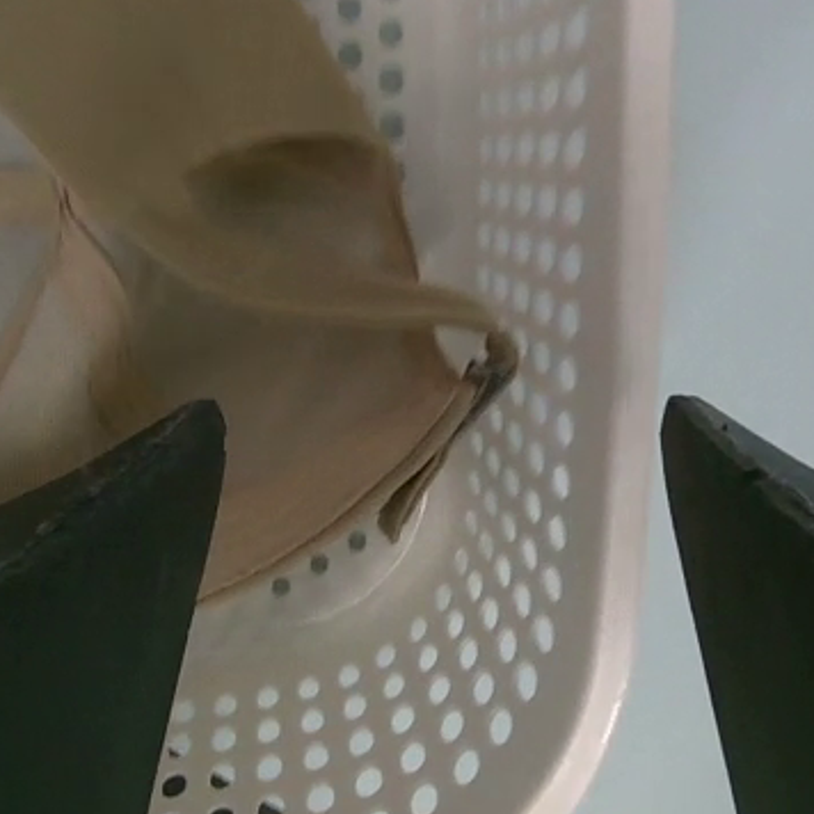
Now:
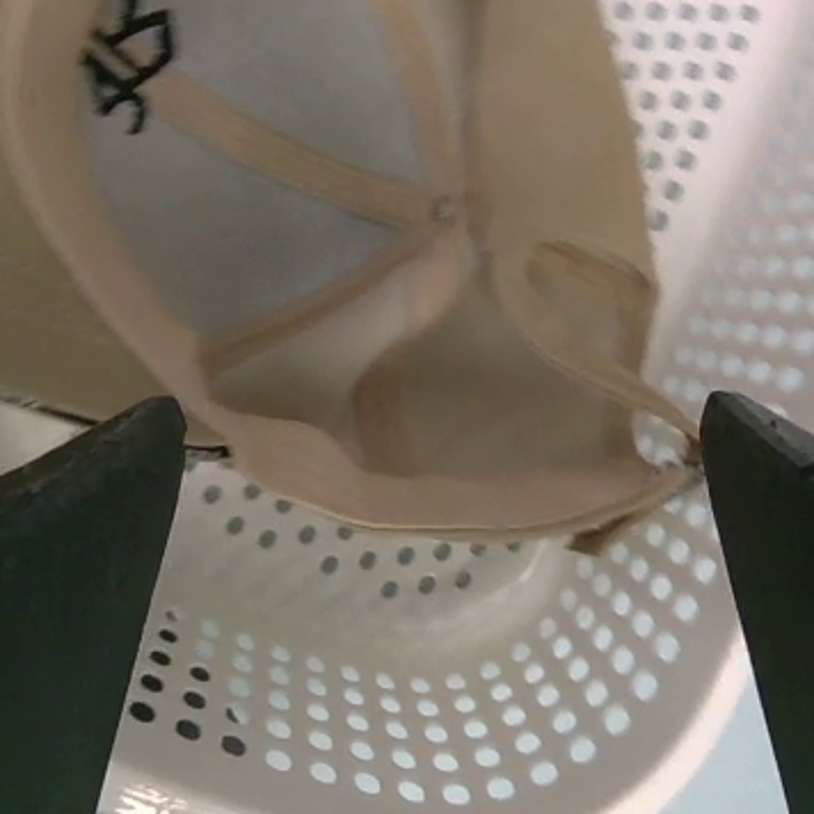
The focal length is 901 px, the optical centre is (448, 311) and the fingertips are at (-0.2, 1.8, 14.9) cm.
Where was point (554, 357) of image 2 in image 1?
[282, 307]
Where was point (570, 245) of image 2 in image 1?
[231, 154]
